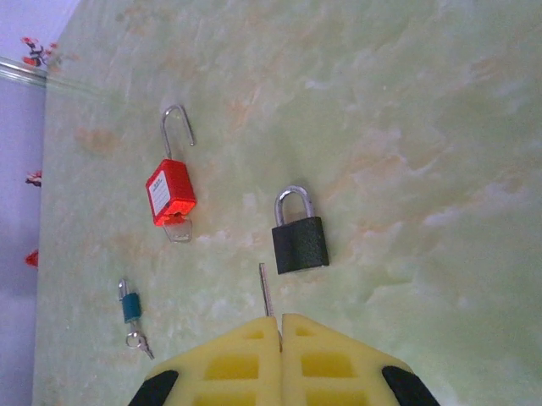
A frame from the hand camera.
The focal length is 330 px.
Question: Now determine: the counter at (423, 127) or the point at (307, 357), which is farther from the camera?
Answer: the counter at (423, 127)

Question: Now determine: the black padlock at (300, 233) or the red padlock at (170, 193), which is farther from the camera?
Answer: the red padlock

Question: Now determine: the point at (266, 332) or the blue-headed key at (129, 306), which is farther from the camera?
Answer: the blue-headed key at (129, 306)

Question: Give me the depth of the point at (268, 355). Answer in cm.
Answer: ~6.5 cm

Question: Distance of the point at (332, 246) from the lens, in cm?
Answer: ~18.4 cm

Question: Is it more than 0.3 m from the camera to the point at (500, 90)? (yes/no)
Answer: no

